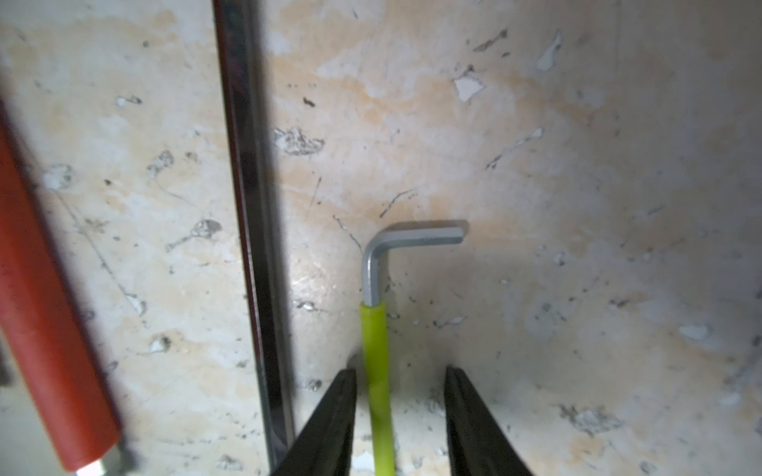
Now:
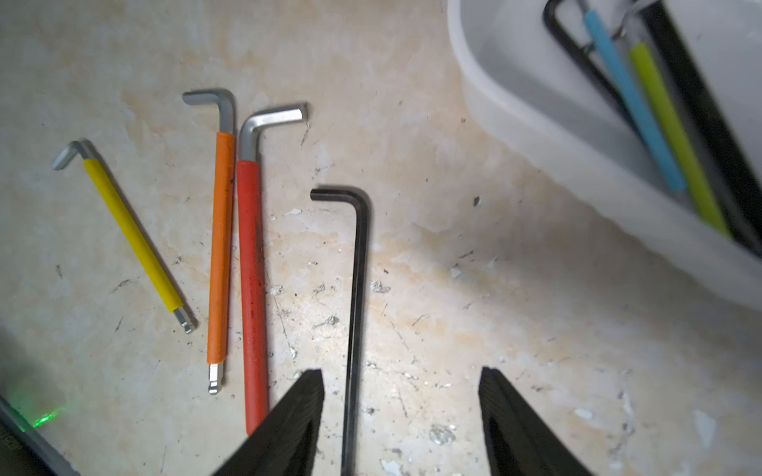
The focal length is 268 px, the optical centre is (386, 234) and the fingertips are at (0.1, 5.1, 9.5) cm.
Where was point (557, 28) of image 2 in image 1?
out of view
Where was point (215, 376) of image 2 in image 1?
out of view
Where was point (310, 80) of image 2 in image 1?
out of view
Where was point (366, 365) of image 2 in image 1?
[295, 308]
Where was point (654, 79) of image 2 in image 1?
out of view
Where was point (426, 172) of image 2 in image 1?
out of view
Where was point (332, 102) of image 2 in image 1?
out of view
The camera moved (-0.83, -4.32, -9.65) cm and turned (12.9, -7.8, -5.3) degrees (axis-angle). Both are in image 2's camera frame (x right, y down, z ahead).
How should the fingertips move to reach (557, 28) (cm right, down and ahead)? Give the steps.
In image 1: out of view, so can't triangulate
Depth ~ 16.3 cm
Right of the camera ~ 10.4 cm
Down from the camera ~ -11.7 cm
From the fingertips = (right, down, depth) - fingertips = (10.4, -11.7, 16.3) - (0.1, 5.1, 9.5) = (10.3, -16.8, 6.8) cm
Between the fingers? no
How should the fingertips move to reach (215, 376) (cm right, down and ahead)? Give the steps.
In image 1: out of view, so can't triangulate
Depth ~ 19.1 cm
Right of the camera ~ -12.3 cm
Down from the camera ~ 9.5 cm
From the fingertips = (right, down, depth) - fingertips = (-12.3, 9.5, 19.1) - (0.1, 5.1, 9.5) = (-12.4, 4.4, 9.6) cm
Between the fingers? no
